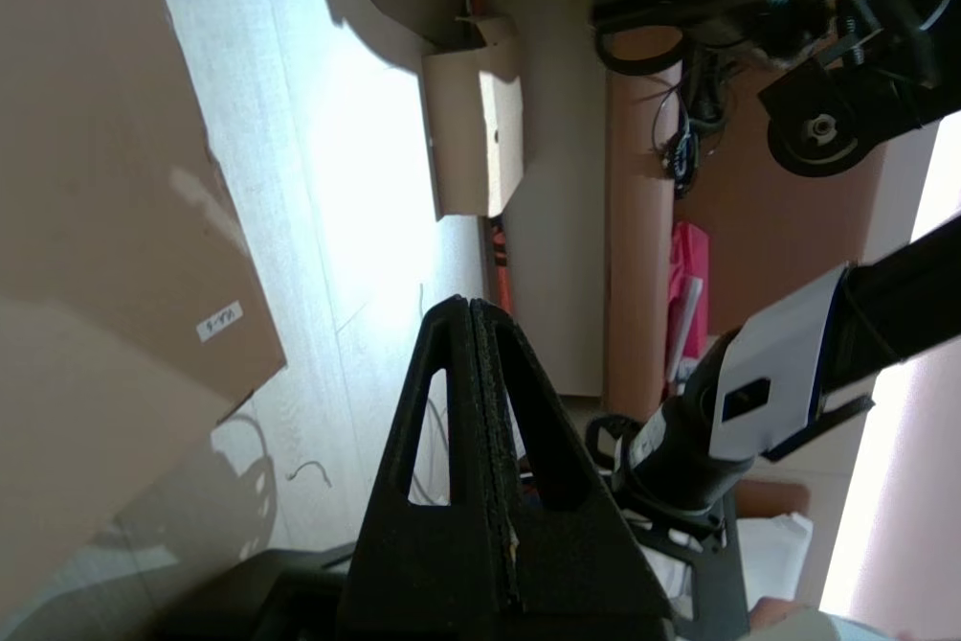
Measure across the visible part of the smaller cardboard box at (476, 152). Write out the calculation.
True size ~ 28.4 cm
Edge pixels: (468, 49), (481, 217)
Size in pixels = sqrt((481 - 468)**2 + (217 - 49)**2) = 169 px
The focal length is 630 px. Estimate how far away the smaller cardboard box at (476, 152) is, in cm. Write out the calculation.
Depth = focal length * true size / size in pixels = 630 * 28.4 / 169 = 105.9 cm
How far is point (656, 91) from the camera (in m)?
1.163
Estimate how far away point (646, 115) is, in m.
1.187
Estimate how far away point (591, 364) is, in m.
1.550
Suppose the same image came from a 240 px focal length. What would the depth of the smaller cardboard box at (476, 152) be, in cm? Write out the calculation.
Depth = focal length * true size / size in pixels = 240 * 28.4 / 169 = 40.3 cm
